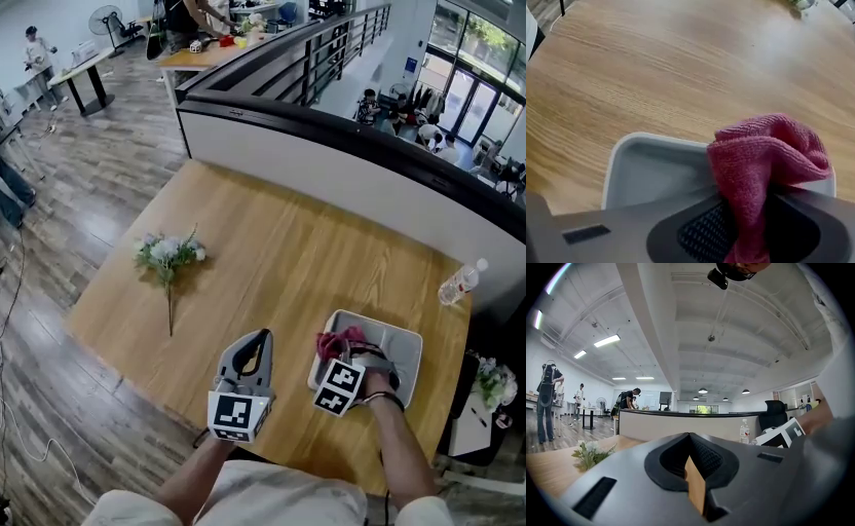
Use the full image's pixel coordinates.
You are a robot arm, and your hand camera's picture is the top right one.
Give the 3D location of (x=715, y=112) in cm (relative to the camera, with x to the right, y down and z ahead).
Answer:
(3.2, -2.5, 20.3)

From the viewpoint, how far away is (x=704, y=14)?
9.18 inches

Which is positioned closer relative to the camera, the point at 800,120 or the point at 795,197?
the point at 795,197

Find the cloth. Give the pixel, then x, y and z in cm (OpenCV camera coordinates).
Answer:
(769, 153), at (4.2, 1.4, 7.9)

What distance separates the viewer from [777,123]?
0.083 m

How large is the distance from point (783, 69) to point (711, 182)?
24.2cm

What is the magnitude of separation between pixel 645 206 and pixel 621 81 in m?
0.163

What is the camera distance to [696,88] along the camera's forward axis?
206mm

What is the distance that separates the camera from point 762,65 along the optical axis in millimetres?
226

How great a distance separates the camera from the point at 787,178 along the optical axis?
84 millimetres

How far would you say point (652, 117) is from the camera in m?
0.194

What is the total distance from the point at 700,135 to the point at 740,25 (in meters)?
0.217

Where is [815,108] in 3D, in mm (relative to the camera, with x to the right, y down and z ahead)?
(227, -39, 221)

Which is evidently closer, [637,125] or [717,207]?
[717,207]

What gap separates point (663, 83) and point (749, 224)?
18.0 cm

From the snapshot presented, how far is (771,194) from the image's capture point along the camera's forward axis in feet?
0.269

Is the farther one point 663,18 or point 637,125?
point 663,18

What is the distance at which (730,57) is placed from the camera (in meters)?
0.222
